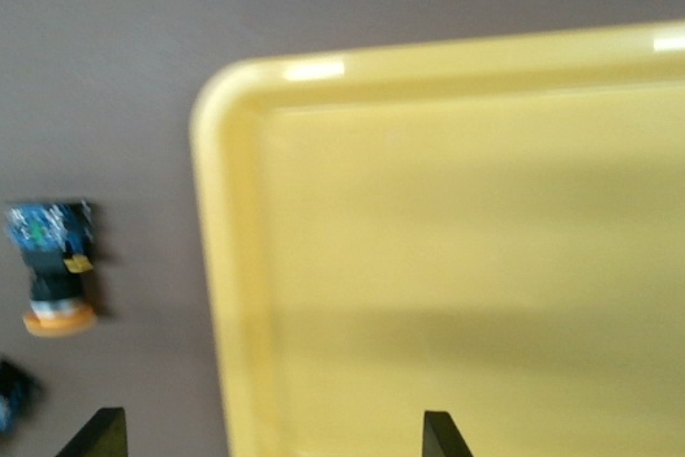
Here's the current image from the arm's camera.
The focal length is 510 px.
jaw alignment to the yellow tray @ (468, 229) = right: 3.7 inches; up: 2.1 inches
